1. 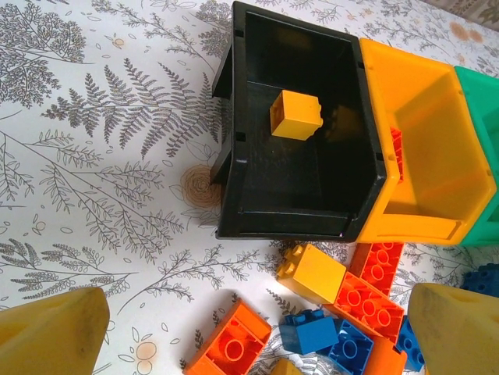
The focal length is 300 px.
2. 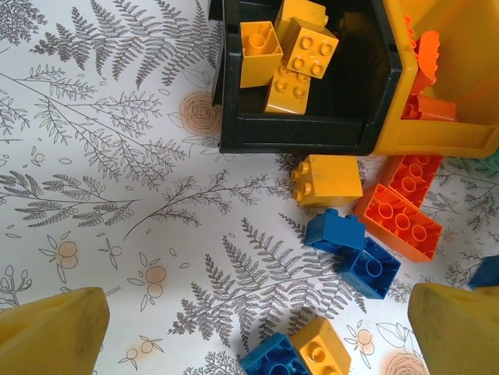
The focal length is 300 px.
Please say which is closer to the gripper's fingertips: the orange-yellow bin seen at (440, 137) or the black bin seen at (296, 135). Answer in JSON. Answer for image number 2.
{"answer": "black bin"}

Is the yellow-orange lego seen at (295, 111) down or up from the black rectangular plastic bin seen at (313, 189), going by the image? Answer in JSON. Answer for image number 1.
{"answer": "up"}

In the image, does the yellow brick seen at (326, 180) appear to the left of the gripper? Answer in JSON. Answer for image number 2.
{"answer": false}

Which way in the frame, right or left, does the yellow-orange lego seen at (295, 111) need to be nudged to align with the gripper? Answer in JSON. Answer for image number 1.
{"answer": "left"}

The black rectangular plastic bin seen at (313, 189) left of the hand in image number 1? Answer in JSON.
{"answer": false}

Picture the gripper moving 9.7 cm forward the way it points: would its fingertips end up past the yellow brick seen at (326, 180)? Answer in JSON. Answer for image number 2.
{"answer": false}

